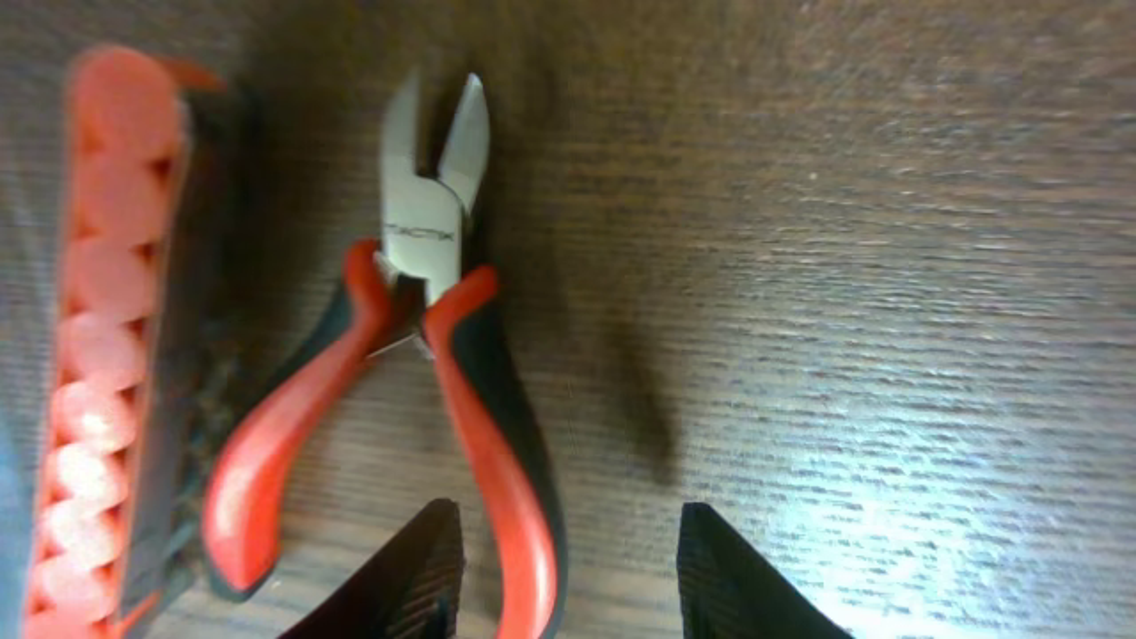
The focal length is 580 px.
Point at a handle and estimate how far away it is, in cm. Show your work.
Pixel: (487, 402)
Opposite edges: (468, 463), (544, 444)
Span in the image = sqrt((544 - 468)^2 + (463 - 444)^2) = 78 px
True span ≈ 1.4 cm
Distance = focal length * true span / span in the image = 580 * 1.4 / 78 = 10.4 cm
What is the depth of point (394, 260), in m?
0.095
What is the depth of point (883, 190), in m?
0.085
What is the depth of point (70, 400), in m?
0.090
